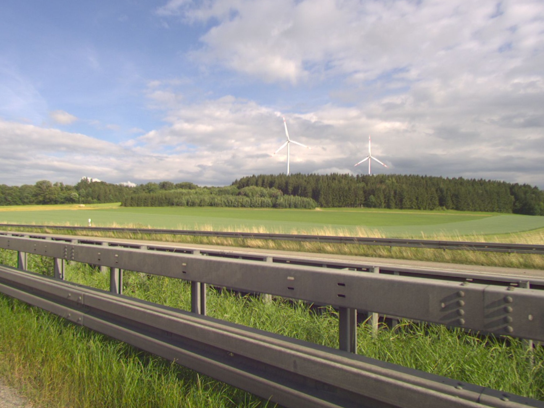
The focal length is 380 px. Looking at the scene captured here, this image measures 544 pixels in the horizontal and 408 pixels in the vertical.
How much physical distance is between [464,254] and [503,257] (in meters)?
1.18

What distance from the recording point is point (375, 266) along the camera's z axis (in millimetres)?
12648

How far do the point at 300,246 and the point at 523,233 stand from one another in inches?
338

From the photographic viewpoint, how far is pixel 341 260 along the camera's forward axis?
14.1 meters

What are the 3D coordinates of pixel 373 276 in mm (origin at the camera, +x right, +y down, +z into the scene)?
(2708, 1906, 10530)

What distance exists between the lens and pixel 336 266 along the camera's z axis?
40.1ft

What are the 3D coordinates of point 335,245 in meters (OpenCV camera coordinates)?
(2.81, 1.83, 17.31)

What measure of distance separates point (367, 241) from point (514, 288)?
7.68m

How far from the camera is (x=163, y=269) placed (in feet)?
38.6

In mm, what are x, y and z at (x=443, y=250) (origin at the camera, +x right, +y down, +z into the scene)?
(6476, 1744, 15055)

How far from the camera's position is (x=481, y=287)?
906 centimetres

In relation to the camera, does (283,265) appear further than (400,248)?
No

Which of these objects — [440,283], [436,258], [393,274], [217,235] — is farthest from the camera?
[217,235]

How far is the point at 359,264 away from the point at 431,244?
3711mm

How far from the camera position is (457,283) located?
9.50 metres

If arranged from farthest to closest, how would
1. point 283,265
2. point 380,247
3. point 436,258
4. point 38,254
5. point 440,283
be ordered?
point 380,247 > point 436,258 > point 283,265 > point 440,283 > point 38,254

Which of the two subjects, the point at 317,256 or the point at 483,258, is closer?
the point at 483,258

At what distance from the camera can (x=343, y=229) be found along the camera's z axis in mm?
17994

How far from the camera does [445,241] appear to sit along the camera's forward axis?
14628 mm

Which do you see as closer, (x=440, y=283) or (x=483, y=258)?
(x=440, y=283)

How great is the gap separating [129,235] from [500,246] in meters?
22.4

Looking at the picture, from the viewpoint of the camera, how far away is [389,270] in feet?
38.2

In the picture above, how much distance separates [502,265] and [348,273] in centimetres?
592
